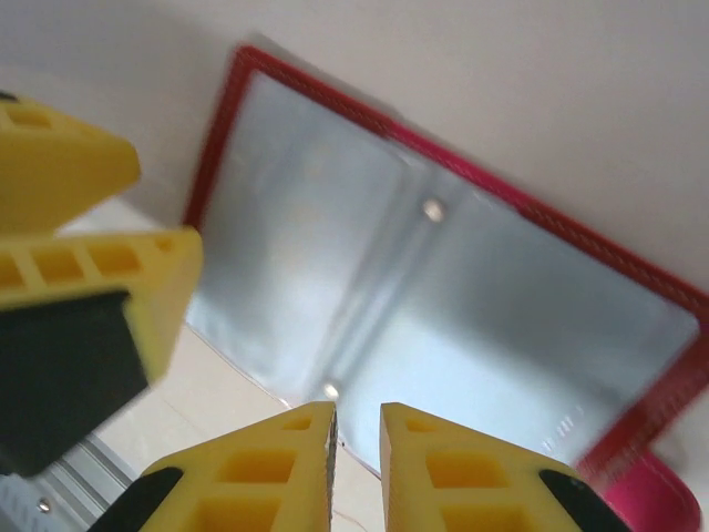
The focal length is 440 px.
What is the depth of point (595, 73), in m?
0.10
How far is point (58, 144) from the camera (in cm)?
12.7
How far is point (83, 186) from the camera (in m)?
0.14
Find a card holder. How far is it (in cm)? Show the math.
Position in the image: (443, 288)
Endpoints: (192, 188), (650, 444)
Apparent size = √((650 - 192)² + (444 - 188)²) = 525 px
Physical size ≈ 16.5 cm
Distance from the camera = focal length × physical size / apparent size = 440 × 16.5 / 525 = 13.8 cm
